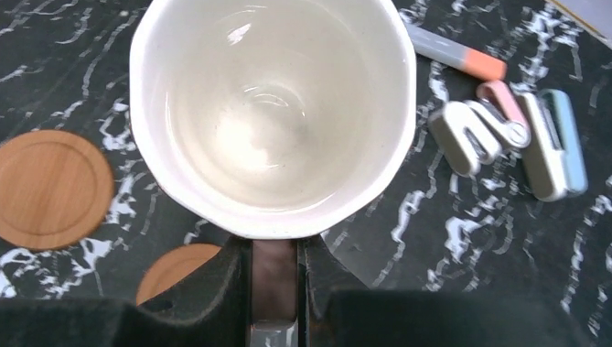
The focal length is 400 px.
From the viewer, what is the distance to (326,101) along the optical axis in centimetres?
13.3

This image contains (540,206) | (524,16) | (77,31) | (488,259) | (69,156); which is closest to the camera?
(69,156)

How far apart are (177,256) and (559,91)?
383mm

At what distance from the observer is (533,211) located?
1.265 feet

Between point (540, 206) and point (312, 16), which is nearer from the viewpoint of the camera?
point (312, 16)

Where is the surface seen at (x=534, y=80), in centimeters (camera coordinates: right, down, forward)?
(23.9, -9.7, 41.9)

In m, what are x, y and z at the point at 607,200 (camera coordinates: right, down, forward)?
(0.310, 0.028, 0.409)

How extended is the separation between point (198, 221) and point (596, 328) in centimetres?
38.4

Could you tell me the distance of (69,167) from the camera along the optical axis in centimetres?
29.2

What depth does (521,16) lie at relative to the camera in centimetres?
43.3

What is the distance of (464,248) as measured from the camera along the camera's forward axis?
0.360 metres

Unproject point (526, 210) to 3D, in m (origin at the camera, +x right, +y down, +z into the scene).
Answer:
(0.213, 0.036, 0.384)

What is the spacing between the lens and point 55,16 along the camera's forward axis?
31.8cm

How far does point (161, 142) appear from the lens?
4.27 inches

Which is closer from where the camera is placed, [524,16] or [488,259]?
[488,259]

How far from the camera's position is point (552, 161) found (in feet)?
1.209

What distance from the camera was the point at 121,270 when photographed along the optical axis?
0.291m

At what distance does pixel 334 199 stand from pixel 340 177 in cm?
1.0

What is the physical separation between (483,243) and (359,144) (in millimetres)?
294

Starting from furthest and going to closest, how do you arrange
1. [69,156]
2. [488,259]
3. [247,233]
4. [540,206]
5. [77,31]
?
[540,206] → [488,259] → [77,31] → [69,156] → [247,233]

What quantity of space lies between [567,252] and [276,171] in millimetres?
374

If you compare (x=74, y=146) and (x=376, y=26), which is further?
(x=74, y=146)

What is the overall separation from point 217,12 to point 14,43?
28.4 cm
